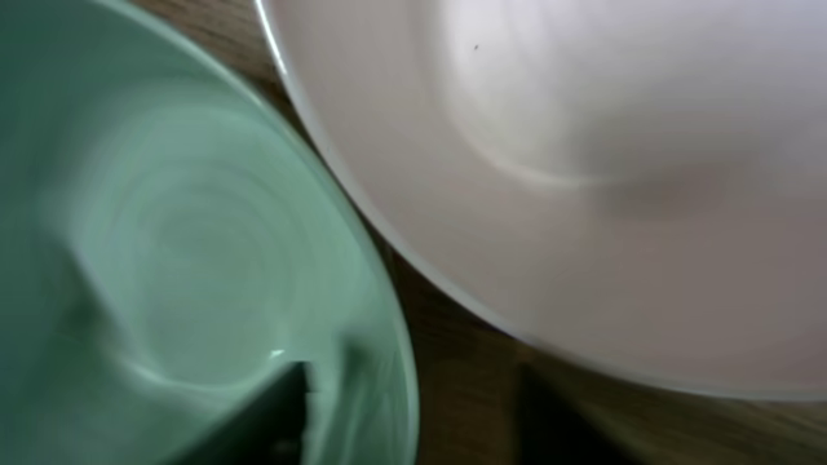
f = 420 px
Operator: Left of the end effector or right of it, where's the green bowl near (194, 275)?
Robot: left
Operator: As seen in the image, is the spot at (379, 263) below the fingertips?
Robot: no
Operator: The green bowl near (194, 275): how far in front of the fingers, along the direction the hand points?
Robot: about 0.024 m
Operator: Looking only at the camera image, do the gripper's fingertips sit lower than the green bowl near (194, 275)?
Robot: yes
